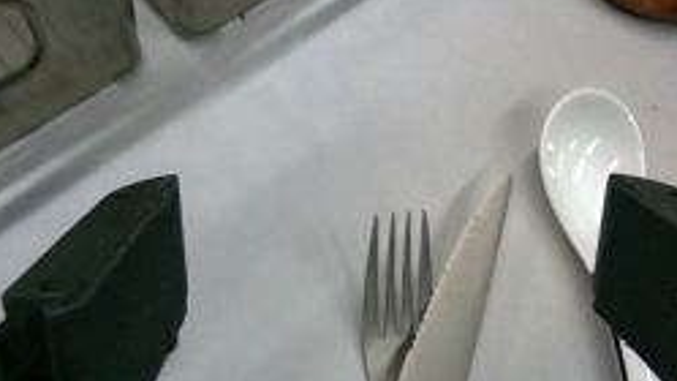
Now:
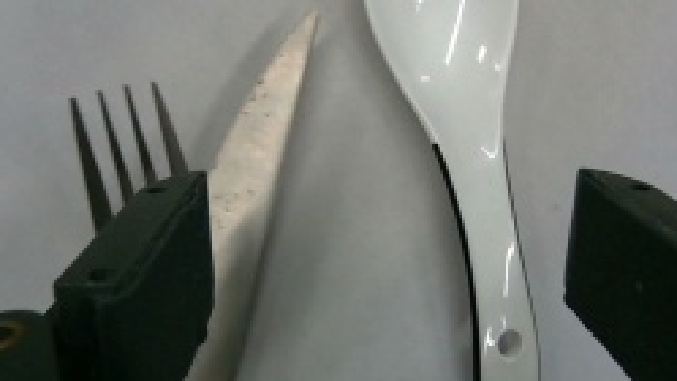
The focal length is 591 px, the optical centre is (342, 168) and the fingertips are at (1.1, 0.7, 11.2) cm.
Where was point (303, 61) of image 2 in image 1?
[502, 205]
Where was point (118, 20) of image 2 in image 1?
[370, 167]
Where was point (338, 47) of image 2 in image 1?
[516, 199]
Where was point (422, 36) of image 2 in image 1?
[579, 198]
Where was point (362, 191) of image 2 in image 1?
[537, 304]
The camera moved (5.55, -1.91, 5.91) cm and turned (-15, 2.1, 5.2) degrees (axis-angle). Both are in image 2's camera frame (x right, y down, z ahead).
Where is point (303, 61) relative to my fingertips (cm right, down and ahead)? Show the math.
Same point in image 1: (502, 205)
Lens distortion: small
Corrected for the turn = (502, 205) rotated by (15, -2.1, -5.2) degrees = (478, 35)
Shift in x = 478 − 303 = 175 px
Pixels from centre = 478 − 342 = 136 px
Depth = (focal length × move right − pixels from centre × move ahead) ÷ shift = (591 × 5.55 − 136 × 5.91) ÷ 175 = (3280.05 − 803.76) ÷ 175 = 2476.29 ÷ 175 = 14.2 cm
Right of the camera = (x − centre x) × depth ÷ focal length = (303 − 342) × 14.2 ÷ 591 = -0.9 cm
Down from the camera = (y − centre y) × depth ÷ focal length = (61 − 168) × 14.2 ÷ 591 = -2.6 cm
Offset = (right, down, depth) − fingertips = (-0.9, -2.6, 14.2) − (1.1, 0.7, 11.2) = (-2.0, -3.3, 3.0) cm
Is that point where the fingertips would close? no
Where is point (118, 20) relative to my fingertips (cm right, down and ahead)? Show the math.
Same point in image 1: (370, 167)
Lens distortion: small
Corrected for the turn = (370, 167) rotated by (15, -2.1, -5.2) degrees = (341, 7)
Shift in x = 341 − 118 = 223 px
Pixels from centre = 341 − 342 = -1 px
Depth = (focal length × move right − pixels from centre × move ahead) ÷ shift = (591 × 5.55 − (-1) × 5.91) ÷ 223 = (3280.05 − (-5.91)) ÷ 223 = 3285.96 ÷ 223 = 14.7 cm
Right of the camera = (x − centre x) × depth ÷ focal length = (118 − 342) × 14.7 ÷ 591 = -5.6 cm
Down from the camera = (y − centre y) × depth ÷ focal length = (20 − 168) × 14.7 ÷ 591 = -3.7 cm
Offset = (right, down, depth) − fingertips = (-5.6, -3.7, 14.7) − (1.1, 0.7, 11.2) = (-6.7, -4.4, 3.5) cm
Is that point where the fingertips would close? no
